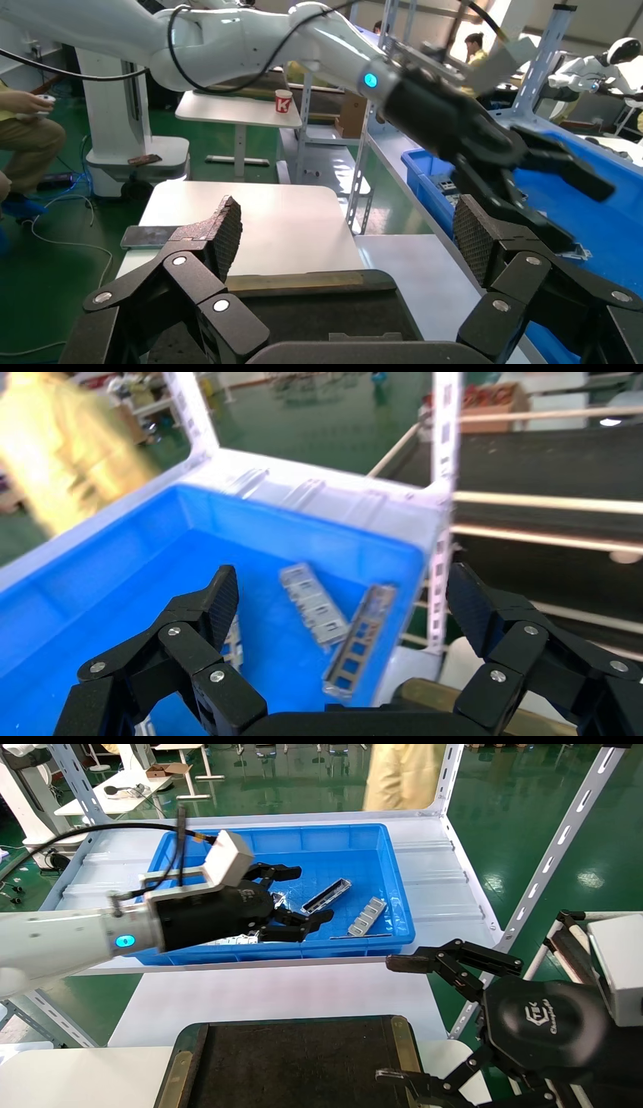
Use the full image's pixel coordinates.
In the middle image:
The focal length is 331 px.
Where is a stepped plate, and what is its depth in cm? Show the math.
Pixel: (312, 603)
Edge pixels: (299, 612), (327, 593)
Apparent size = √((327 - 299)² + (612 - 593)²) = 34 px
Actual size ≈ 3.8 cm
Distance from the camera = focal length · actual size / apparent size = 331 · 3.8 / 34 = 37.0 cm
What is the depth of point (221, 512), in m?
0.451
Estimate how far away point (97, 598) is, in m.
0.397
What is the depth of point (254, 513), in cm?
42.2
